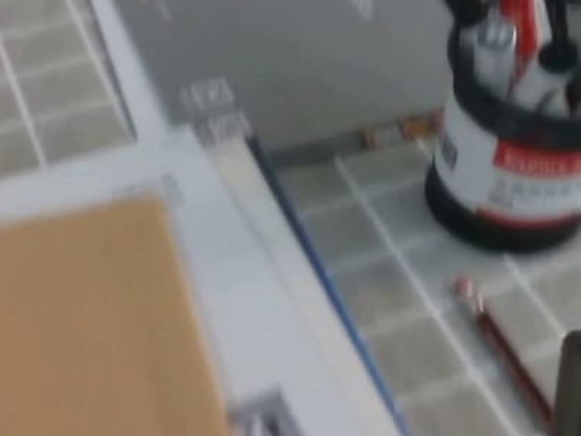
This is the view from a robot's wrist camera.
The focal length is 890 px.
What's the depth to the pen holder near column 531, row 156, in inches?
roughly 14.9 inches
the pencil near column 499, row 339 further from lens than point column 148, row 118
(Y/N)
N
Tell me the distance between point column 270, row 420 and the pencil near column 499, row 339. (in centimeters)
roughly 13.0 centimeters
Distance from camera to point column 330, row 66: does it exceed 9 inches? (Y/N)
Y
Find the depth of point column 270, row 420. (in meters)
roughly 0.319 meters
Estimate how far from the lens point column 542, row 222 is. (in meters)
roughly 0.411 meters
